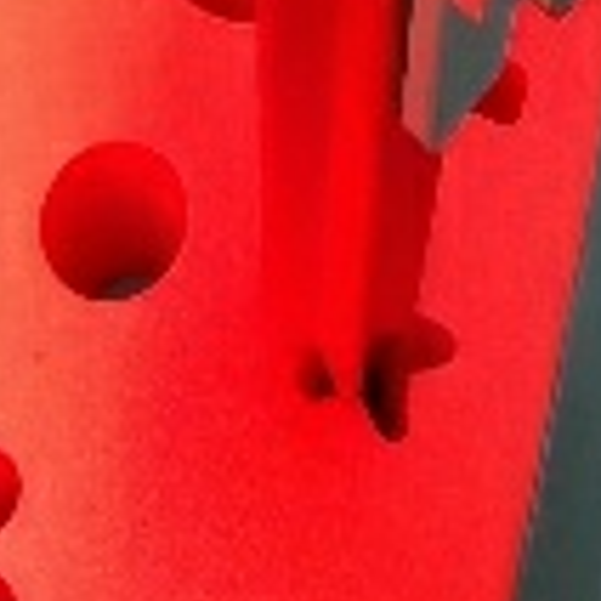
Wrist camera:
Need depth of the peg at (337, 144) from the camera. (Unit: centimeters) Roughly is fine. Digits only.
15
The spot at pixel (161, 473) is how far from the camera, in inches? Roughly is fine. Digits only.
8
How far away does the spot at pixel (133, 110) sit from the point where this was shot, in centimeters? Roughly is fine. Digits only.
23
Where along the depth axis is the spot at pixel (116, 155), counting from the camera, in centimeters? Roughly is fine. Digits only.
23
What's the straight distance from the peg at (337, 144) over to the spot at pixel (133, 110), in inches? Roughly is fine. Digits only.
4
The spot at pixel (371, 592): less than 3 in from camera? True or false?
False
